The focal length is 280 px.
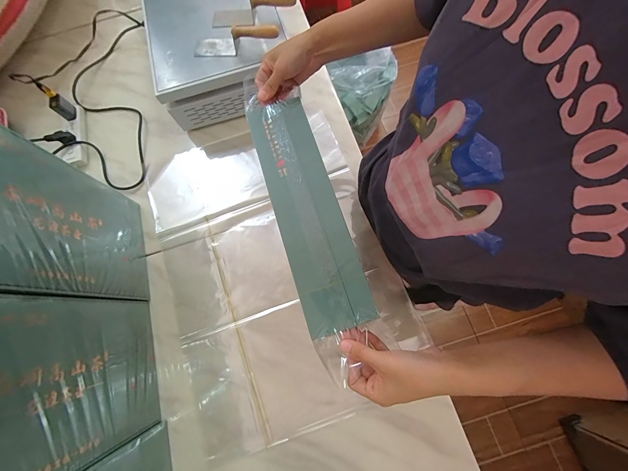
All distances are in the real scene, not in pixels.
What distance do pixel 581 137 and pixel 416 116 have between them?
0.477 feet

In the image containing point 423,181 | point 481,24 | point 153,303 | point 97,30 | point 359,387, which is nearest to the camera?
point 481,24

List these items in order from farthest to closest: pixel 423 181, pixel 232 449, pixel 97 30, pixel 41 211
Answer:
pixel 97 30 > pixel 232 449 > pixel 41 211 > pixel 423 181

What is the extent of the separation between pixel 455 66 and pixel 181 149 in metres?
0.660

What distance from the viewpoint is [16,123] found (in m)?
0.739

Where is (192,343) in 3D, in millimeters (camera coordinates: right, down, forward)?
(-258, 228, 593)

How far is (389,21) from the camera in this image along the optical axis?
395 mm

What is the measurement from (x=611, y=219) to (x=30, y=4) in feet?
3.999

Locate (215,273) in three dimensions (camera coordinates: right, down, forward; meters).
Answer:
(-0.218, 0.084, 0.621)

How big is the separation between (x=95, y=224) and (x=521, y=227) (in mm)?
626

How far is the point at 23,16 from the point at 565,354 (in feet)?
4.233

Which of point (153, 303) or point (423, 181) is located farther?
point (153, 303)

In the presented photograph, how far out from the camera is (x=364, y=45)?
0.418 meters

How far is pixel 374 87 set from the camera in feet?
3.762

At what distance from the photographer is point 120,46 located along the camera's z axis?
2.649ft

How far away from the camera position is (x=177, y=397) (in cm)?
55.8

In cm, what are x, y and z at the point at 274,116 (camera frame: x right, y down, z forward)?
(-6.3, -18.7, 44.0)

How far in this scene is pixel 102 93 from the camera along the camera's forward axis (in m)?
0.770

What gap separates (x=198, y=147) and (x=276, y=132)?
36.5 cm

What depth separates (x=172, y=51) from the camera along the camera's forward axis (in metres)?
0.622

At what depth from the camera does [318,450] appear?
20.43 inches

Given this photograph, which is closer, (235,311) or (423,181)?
(423,181)

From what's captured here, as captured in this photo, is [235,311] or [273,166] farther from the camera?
[235,311]
